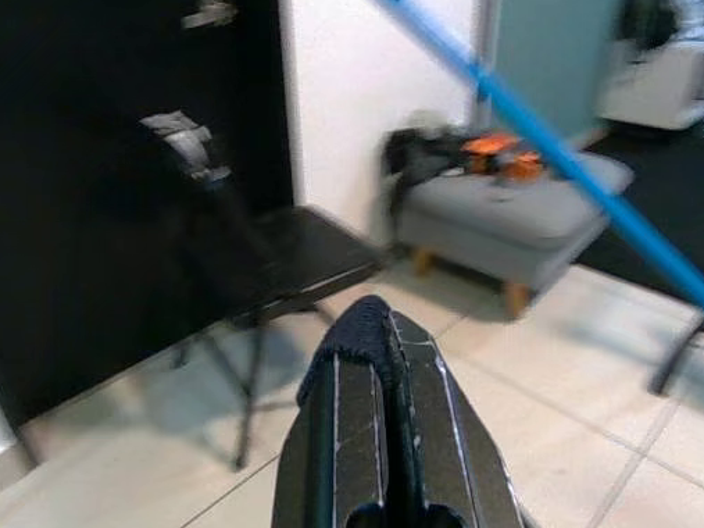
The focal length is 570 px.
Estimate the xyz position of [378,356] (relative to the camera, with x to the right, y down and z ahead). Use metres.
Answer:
(0.004, 0.014, 0.084)

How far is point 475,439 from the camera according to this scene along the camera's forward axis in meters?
0.07

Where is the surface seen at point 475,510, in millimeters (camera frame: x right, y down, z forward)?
(14, 29, 67)

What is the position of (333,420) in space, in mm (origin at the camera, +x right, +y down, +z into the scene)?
(-2, 19, 70)

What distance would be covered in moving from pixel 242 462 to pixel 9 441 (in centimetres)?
44.2

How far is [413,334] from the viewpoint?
0.09 m

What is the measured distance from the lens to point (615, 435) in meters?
1.16

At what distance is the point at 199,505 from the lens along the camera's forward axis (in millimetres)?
1012

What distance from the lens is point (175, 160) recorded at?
2.962 feet

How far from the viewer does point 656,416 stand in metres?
1.21

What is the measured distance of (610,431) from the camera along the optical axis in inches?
46.07

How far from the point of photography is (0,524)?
979mm

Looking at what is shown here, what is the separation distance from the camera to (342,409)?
0.237 ft
